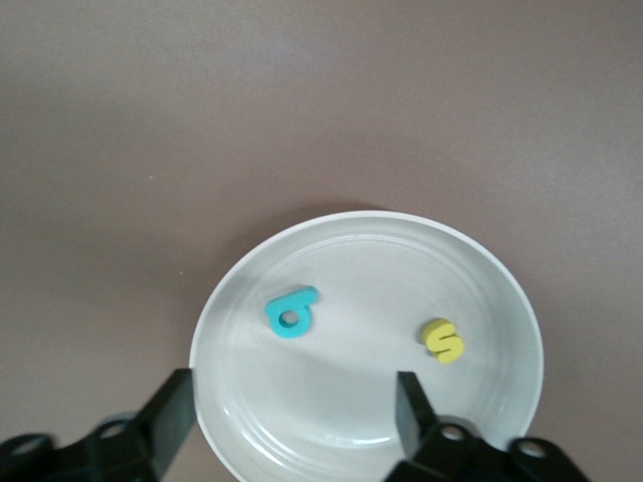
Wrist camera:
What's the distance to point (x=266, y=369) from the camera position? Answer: 0.237 m
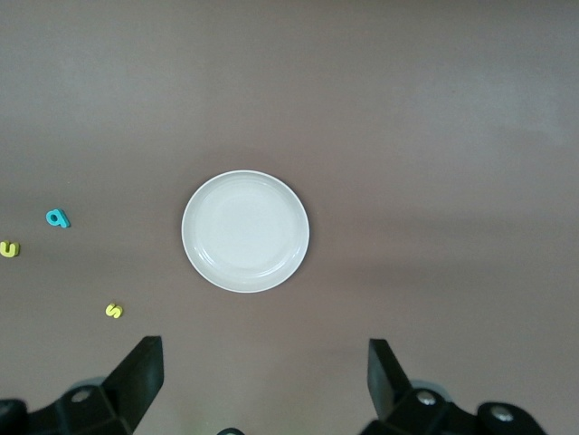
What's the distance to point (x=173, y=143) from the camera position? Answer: 0.538 m
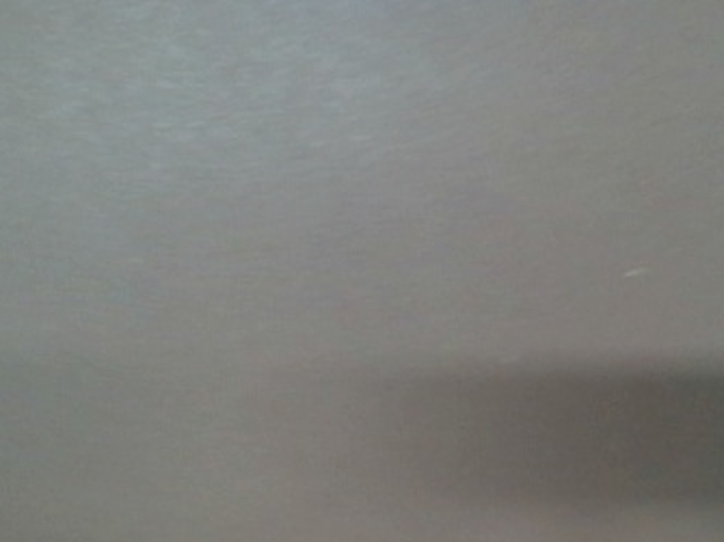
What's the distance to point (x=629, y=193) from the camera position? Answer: 0.175 m
